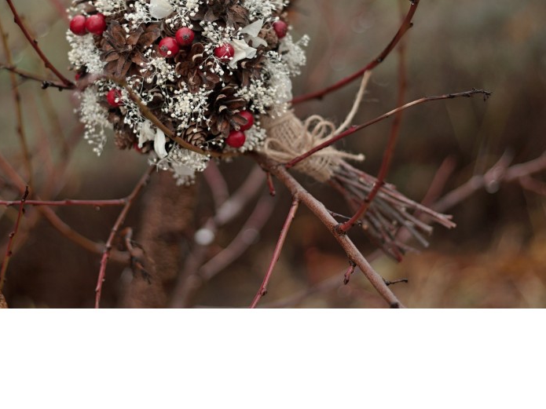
Operator: Can you tell how much farther the camera is from the jute twine bow near column 308, row 138 than from the reddish stem near column 383, row 117?
Robot: 8.4 cm
Operator: Along the viewing direction, how far away is the pine cone near column 226, row 111?
Robot: 53.7 cm
Operator: What's the camera's distance to pixel column 213, row 151?
Robot: 55.6 cm
Operator: Camera distance of pixel column 282, row 142?
Robot: 58.1 cm
Operator: Along the viewing direction, how far away is pixel column 211, row 52?
Robot: 52.3 cm
Operator: Depth to pixel column 269, row 85, please.
Robot: 55.1 cm
Operator: How far is the reddish stem near column 383, row 117 to the jute twine bow near column 308, row 138?
Robot: 9.4 cm
